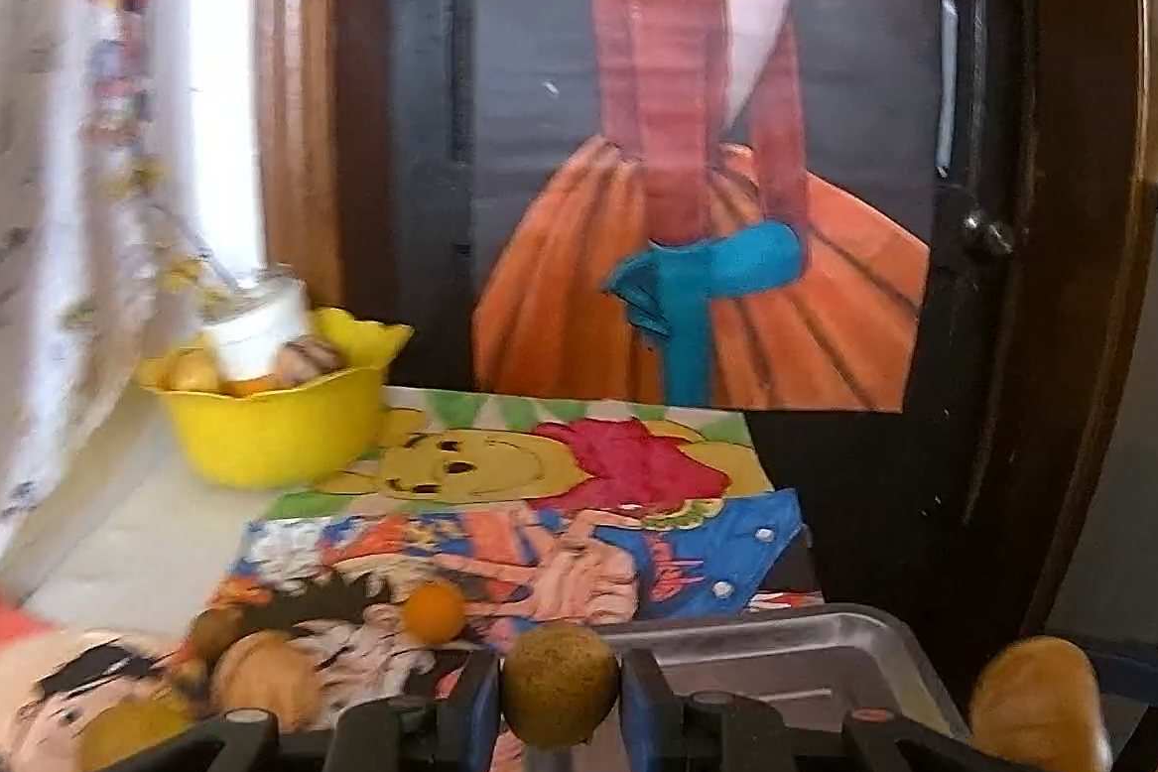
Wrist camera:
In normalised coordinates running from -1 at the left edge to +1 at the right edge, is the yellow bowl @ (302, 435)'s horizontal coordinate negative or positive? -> negative
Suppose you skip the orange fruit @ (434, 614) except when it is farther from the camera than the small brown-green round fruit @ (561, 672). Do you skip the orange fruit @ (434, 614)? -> no
